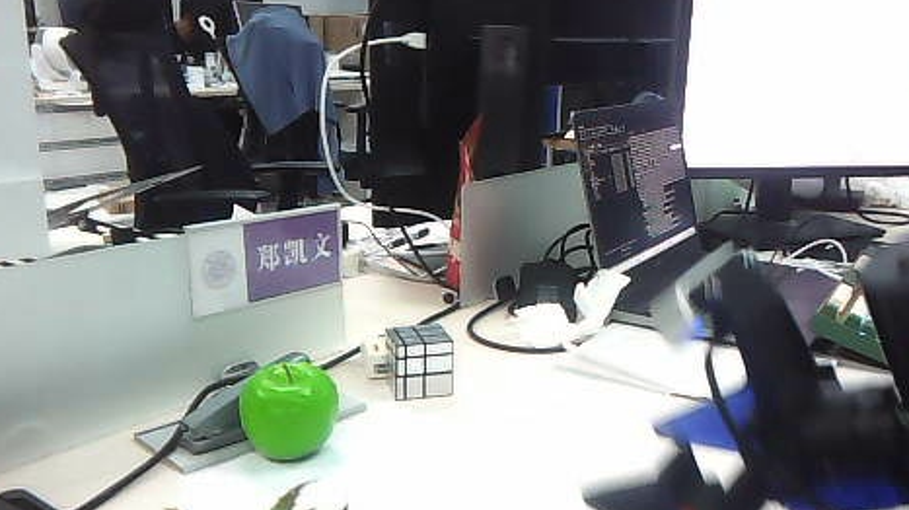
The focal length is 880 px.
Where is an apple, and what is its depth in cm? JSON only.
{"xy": [290, 398], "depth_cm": 71.1}
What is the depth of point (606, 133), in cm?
113.8
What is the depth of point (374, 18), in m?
1.214
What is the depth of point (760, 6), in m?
1.404
